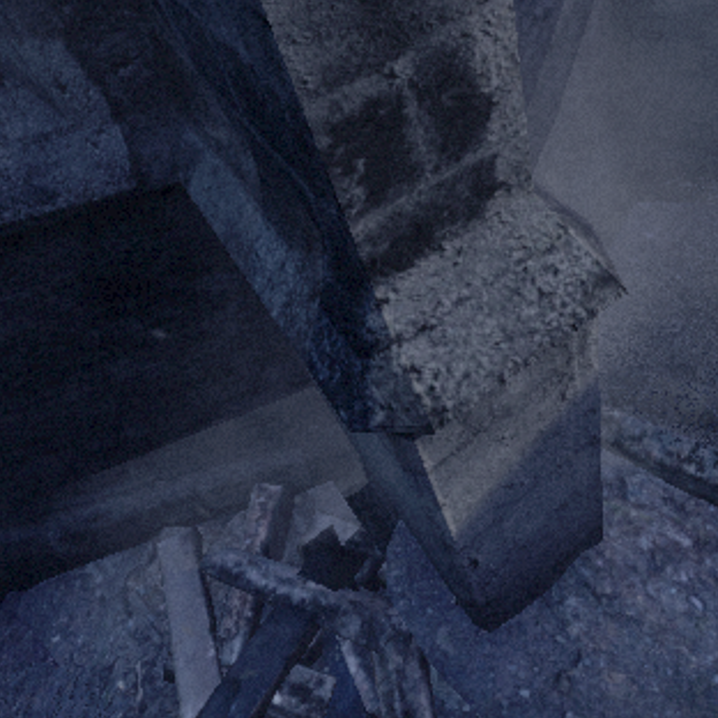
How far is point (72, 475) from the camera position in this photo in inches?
160

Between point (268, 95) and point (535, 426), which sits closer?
point (268, 95)

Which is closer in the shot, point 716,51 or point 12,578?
point 716,51

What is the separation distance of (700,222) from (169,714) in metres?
3.90

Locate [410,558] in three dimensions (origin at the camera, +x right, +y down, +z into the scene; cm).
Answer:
(25, 84, 348)

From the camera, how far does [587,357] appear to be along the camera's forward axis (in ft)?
7.08

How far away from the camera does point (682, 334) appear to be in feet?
12.9

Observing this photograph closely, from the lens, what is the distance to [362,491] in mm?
3939

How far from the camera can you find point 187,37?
1.86 m

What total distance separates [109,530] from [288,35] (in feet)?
12.1

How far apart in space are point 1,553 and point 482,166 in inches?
147

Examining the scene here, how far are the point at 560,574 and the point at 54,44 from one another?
9.10 feet

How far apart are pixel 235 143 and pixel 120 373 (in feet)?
5.27

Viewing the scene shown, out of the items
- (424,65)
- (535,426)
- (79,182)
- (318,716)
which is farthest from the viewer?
(318,716)

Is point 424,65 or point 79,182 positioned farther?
point 79,182

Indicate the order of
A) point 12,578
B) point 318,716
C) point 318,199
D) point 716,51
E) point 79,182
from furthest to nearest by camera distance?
point 12,578 → point 716,51 → point 318,716 → point 79,182 → point 318,199

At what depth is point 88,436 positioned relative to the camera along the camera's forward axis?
12.5 feet

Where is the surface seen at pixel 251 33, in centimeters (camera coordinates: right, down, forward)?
(-19, -59, 127)

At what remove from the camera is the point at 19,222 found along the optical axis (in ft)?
8.69

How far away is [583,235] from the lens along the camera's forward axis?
1827 millimetres

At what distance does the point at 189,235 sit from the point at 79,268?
0.42 metres

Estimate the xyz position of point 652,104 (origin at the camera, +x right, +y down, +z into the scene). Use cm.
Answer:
(191, -165, 441)

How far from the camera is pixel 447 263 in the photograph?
1.72 m
